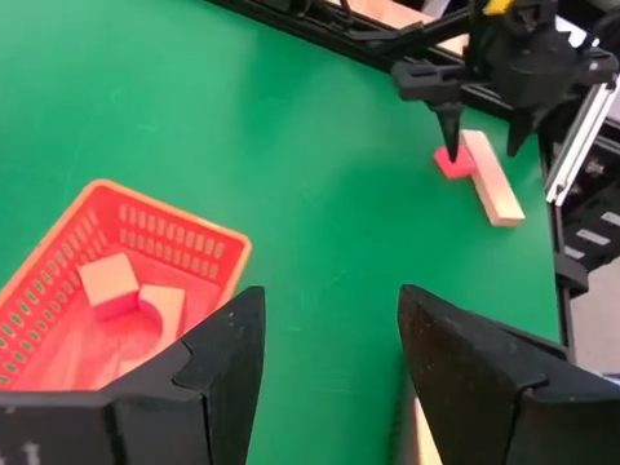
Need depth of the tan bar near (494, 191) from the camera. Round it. I'd estimate 42 centimetres.
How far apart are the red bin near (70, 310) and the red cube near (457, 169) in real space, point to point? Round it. Roughly 37 centimetres in a straight line.
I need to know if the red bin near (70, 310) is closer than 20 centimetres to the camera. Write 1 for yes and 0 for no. 0
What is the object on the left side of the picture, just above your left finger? It's a red plastic basket with slotted sides and a few blocks inside.
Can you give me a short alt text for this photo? A robot's wrist view of a green work surface with toy blocks, some in a plastic basket, and another robotic gripper in the background.
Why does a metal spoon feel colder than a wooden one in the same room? Metal conducts heat away from your hand faster than wood does, so it feels colder even at the same temperature.
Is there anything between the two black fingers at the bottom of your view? No, the fingers are open with only the green surface visible between them.
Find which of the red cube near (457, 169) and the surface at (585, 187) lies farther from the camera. I think the surface at (585, 187).
